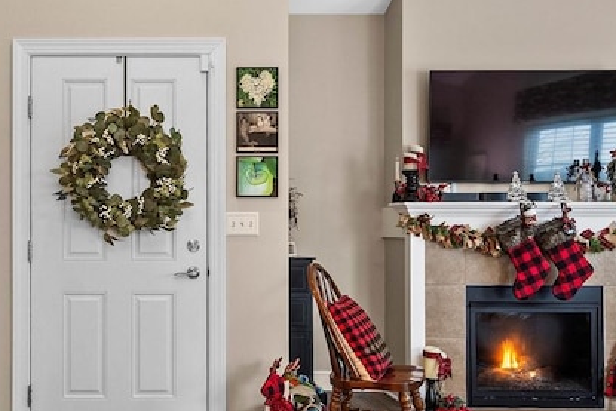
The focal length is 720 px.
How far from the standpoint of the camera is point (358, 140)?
542 centimetres

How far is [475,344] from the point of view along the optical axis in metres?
4.51

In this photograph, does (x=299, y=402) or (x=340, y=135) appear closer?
(x=299, y=402)

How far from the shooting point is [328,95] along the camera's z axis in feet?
17.8

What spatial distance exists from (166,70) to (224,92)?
0.99 ft

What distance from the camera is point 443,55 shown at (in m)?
4.89

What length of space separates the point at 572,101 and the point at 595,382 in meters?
1.84

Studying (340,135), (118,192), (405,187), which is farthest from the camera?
(340,135)

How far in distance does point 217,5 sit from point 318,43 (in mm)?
1922

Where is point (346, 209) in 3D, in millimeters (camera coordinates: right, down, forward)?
(289, 34, 5379)

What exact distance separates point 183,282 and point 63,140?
91cm

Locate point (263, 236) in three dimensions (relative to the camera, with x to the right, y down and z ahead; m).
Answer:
(-0.22, 0.16, 3.61)

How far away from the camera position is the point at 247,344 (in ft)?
11.8

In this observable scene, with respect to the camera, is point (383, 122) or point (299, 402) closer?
point (299, 402)

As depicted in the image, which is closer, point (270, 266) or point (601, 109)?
point (270, 266)

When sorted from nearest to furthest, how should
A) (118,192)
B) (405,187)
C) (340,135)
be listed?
(118,192), (405,187), (340,135)

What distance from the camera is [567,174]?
477 centimetres

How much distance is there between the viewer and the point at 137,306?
3.60 metres

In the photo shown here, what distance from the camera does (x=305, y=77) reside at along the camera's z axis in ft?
17.8

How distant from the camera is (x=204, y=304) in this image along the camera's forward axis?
3.60 m

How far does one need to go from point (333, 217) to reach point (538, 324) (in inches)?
65.4

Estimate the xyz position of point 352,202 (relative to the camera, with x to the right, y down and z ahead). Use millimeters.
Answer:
(334, -21, 5390)

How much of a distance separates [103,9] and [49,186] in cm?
90
